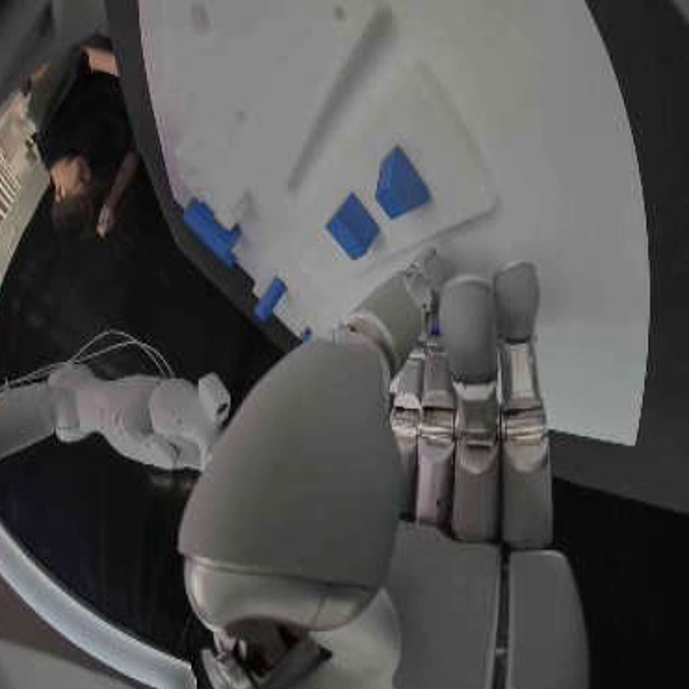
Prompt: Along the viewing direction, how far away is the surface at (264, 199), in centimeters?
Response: 17.9 cm

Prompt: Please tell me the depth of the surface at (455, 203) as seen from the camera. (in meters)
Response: 0.089 m

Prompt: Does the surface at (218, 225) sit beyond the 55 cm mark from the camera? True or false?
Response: false

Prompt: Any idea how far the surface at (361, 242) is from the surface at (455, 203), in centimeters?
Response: 4.7 cm

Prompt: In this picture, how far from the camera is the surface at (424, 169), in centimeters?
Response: 8.7 cm

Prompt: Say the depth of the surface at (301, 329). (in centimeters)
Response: 34.8 cm

